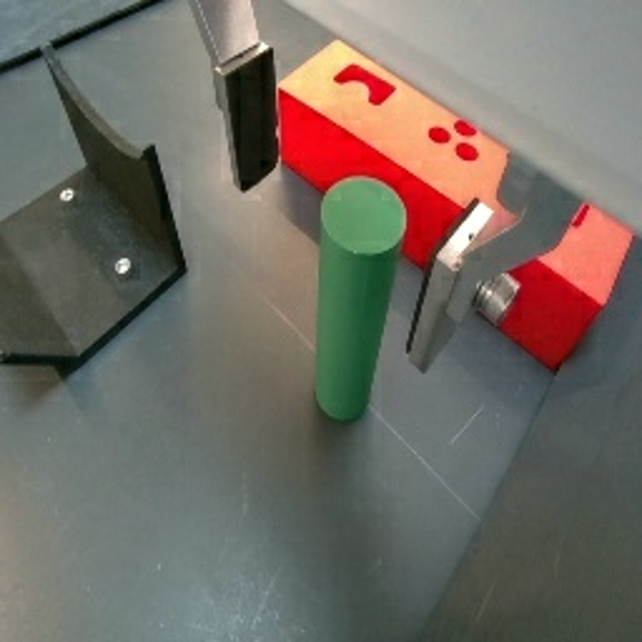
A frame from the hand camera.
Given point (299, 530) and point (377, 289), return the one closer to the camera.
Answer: point (377, 289)
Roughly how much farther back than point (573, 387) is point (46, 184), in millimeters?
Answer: 95
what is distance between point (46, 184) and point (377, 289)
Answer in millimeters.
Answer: 289
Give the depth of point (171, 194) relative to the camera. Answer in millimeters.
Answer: 301
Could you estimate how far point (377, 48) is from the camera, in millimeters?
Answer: 78
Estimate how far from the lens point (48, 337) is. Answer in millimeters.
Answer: 222
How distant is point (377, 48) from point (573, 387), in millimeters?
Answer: 196
